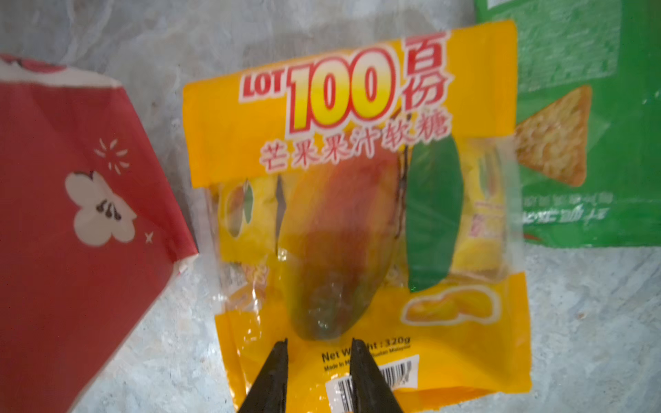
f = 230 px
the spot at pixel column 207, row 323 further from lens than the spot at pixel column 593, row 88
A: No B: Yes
B
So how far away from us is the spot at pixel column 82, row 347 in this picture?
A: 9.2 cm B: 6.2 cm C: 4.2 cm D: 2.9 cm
A
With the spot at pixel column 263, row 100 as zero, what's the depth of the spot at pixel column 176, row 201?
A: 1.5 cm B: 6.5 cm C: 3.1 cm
B
